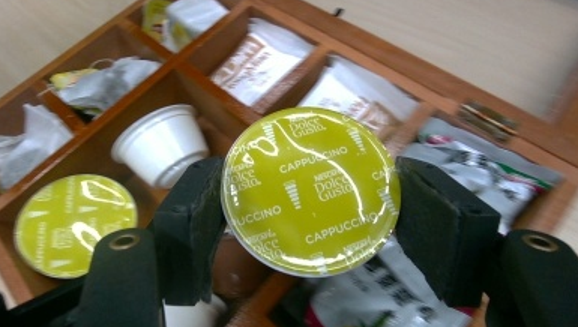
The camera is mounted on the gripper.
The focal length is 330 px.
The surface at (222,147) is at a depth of 20 centimeters.
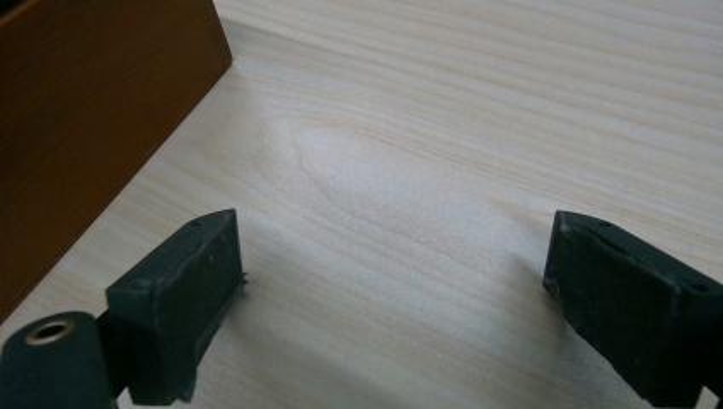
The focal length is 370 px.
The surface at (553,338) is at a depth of 9 centimeters.
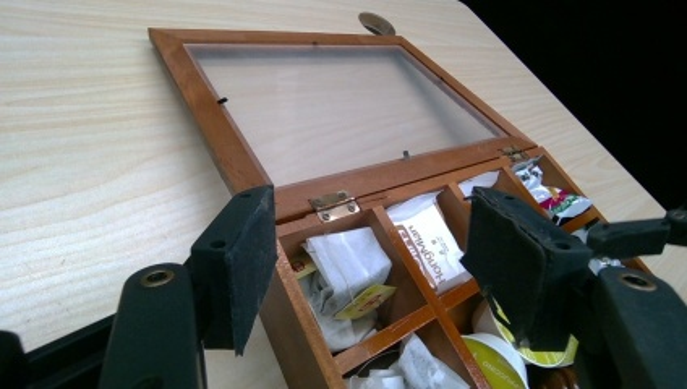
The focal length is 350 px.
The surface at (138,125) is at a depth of 22 centimeters.
